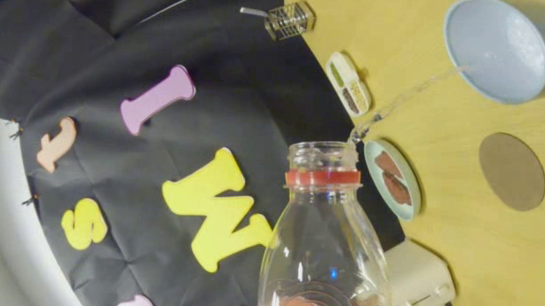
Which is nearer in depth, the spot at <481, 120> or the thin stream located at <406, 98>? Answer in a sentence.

From the camera's viewpoint, the closer of the spot at <481, 120> and the thin stream located at <406, 98> is the spot at <481, 120>.

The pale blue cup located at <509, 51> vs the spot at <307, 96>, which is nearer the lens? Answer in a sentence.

Checking the pale blue cup located at <509, 51> against the spot at <307, 96>, the one with less depth is the pale blue cup located at <509, 51>.

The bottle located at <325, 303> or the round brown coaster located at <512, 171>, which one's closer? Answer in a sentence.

From the camera's viewpoint, the closer of the round brown coaster located at <512, 171> and the bottle located at <325, 303> is the bottle.

